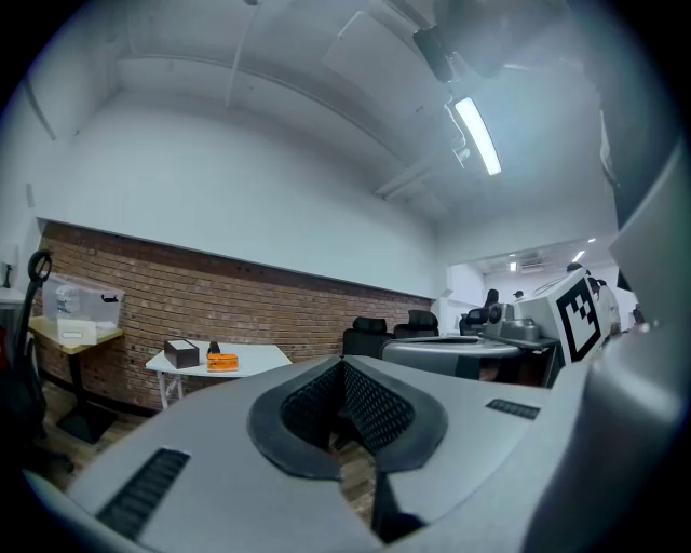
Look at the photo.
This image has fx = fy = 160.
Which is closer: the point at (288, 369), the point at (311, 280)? the point at (288, 369)
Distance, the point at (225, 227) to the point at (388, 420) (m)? 1.44 metres
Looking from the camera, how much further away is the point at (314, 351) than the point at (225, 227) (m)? 0.45 metres
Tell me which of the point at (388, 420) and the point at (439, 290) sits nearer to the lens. the point at (388, 420)
